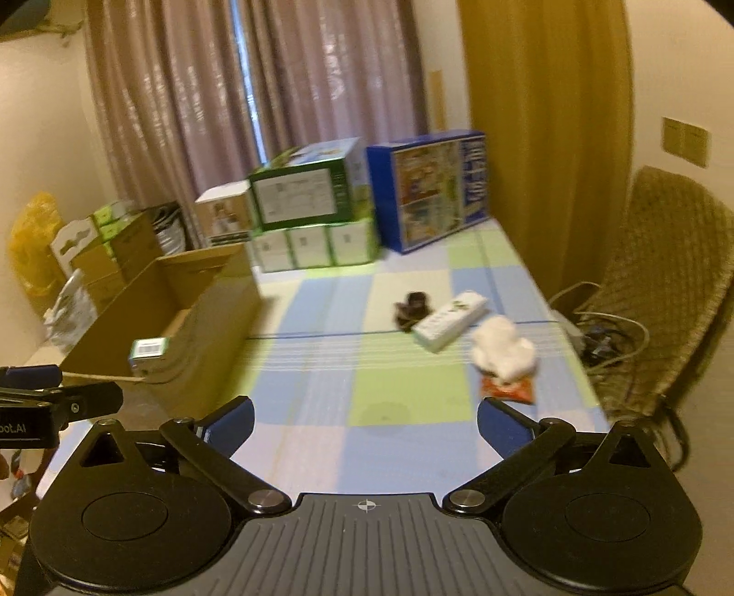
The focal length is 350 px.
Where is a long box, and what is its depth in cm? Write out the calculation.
Pixel: (451, 321)
Edge pixels: (442, 305), (462, 333)
Size in the image = sqrt((462 - 442)**2 + (333 - 305)**2) = 34 px
Real size ~ 5.1 cm
Depth = focal length * real size / size in the image = 350 * 5.1 / 34 = 52.5 cm
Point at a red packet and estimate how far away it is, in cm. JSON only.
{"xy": [506, 389], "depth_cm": 38.1}
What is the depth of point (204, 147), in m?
1.50
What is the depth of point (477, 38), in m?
0.58
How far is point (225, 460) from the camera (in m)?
0.07
